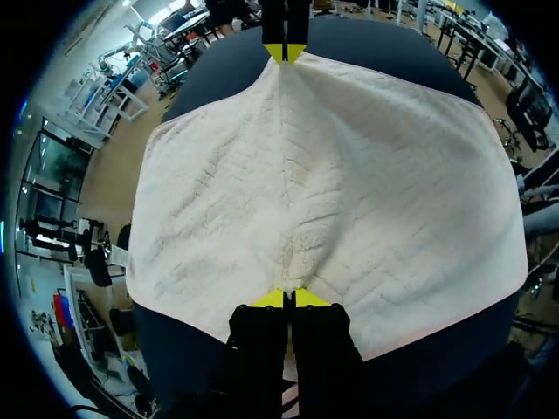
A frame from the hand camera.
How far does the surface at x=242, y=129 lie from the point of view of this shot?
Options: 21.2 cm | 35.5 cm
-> 21.2 cm
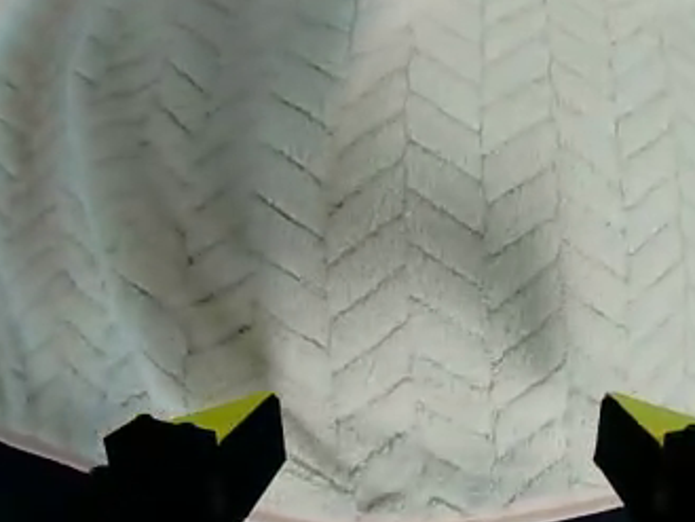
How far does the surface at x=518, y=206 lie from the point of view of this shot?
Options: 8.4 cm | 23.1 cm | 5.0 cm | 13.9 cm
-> 13.9 cm
